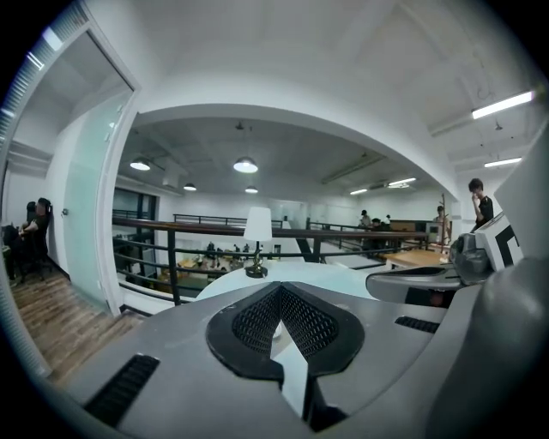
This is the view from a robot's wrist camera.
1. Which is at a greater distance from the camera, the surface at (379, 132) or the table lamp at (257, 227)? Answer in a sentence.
Looking at the surface at (379, 132) and the table lamp at (257, 227), the one further back is the surface at (379, 132).
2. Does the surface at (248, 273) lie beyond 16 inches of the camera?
yes
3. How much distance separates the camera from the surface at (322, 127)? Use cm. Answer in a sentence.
In this image, the depth of the surface at (322, 127) is roughly 123.6 centimeters.
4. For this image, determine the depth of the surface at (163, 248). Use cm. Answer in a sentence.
Along the camera's viewing axis, the surface at (163, 248) is 92.1 centimeters out.
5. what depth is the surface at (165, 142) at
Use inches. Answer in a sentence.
The z-distance from the camera to the surface at (165, 142) is 104.1 inches.
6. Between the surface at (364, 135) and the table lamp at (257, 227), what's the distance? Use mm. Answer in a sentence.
Going straight from the surface at (364, 135) to the table lamp at (257, 227) covers 1642 millimeters.
